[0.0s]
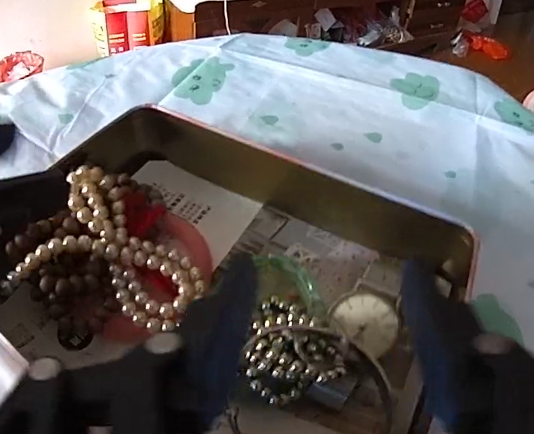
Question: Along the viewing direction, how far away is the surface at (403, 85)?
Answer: 33.0 cm

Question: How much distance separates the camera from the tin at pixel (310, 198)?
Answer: 21.2 cm

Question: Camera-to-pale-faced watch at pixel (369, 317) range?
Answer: 16.5 cm

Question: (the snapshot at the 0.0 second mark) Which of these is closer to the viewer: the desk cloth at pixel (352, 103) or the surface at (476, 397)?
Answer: the surface at (476, 397)

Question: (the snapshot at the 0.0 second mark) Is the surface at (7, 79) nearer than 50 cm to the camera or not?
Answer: nope

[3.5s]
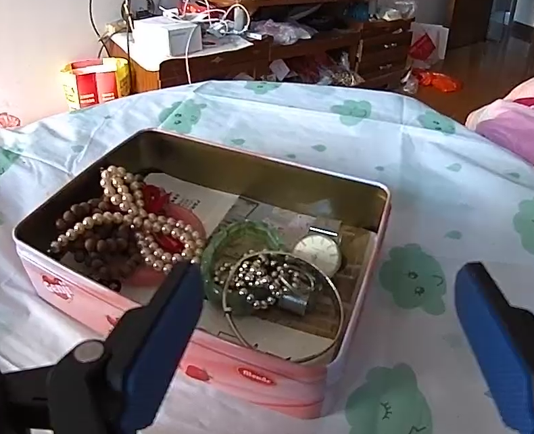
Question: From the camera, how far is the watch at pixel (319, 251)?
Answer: 24.6 cm

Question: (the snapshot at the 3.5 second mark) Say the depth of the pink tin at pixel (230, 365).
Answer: 17.4 cm

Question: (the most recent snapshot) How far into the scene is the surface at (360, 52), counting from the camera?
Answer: 173.8 cm

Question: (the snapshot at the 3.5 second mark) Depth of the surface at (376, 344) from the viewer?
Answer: 21.6 cm

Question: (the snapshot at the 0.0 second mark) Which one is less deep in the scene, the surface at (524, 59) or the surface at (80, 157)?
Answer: the surface at (80, 157)

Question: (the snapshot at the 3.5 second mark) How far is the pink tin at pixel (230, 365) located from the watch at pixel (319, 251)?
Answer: 9.7 cm

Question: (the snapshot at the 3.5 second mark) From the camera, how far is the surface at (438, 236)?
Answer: 28.2 cm

